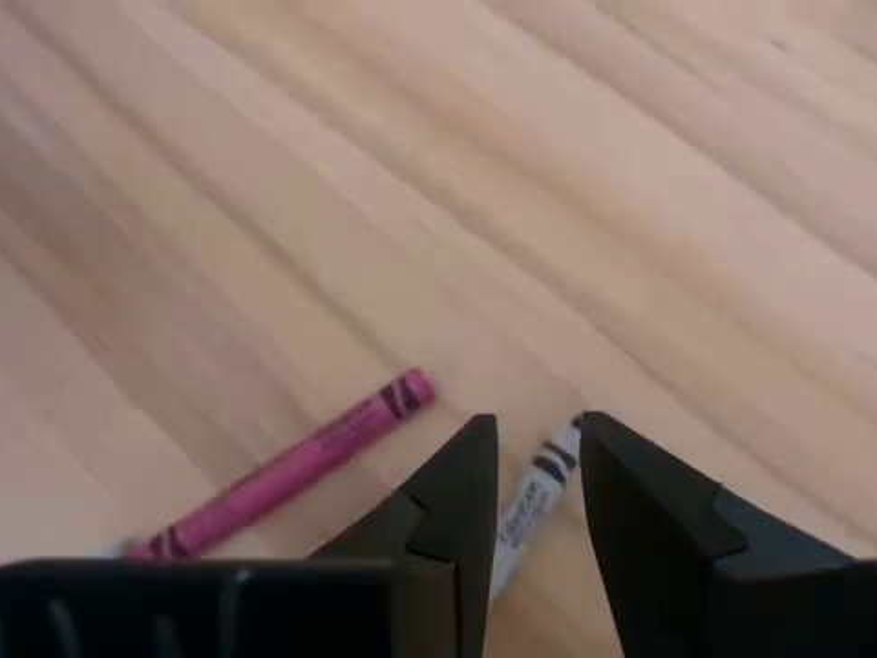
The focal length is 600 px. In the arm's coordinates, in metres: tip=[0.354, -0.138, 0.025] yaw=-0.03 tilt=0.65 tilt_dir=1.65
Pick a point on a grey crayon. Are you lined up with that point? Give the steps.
Grey crayon: at (527, 509)
Where the gripper would land, going straight down: (546, 449)
Offset right in the picture ≈ -0.005 m
Offset up in the picture ≈ -0.013 m
Picture right, in the arm's axes = (cos(yaw), sin(yaw)) = (cos(-0.03), sin(-0.03)) = (1.000, -0.030)
Picture up, in the arm's axes = (-sin(yaw), cos(yaw)) = (0.030, 1.000)
Move = offset right × picture right + offset up × picture up = -0.005 × (1.000, -0.030) + (-0.013) × (0.030, 1.000) = (-0.005, -0.013) m
Goal = tip + move = (0.354, -0.138) + (-0.005, -0.013) = (0.349, -0.151) m
Length of the move = √((-0.005)² + (-0.013)²) = 0.014 m
Lined up (within 0.02 m)? 0.014 < 0.02, so yes
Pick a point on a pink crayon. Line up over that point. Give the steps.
Pink crayon: at (284, 470)
Where the gripper would land, going straight down: (546, 449)
Offset right in the picture ≈ -0.060 m
Offset up in the picture ≈ -0.005 m
Picture right, in the arm's axes = (cos(yaw), sin(yaw)) = (cos(-0.03), sin(-0.03)) = (1.000, -0.030)
Picture up, in the arm's axes = (-sin(yaw), cos(yaw)) = (0.030, 1.000)
Move = offset right × picture right + offset up × picture up = -0.060 × (1.000, -0.030) + (-0.005) × (0.030, 1.000) = (-0.060, -0.003) m
Goal = tip + move = (0.354, -0.138) + (-0.060, -0.003) = (0.294, -0.141) m
Length of the move = √((-0.060)² + (-0.003)²) = 0.060 m
Lined up already (within 0.02 m)? 0.060 ≥ 0.02, so no
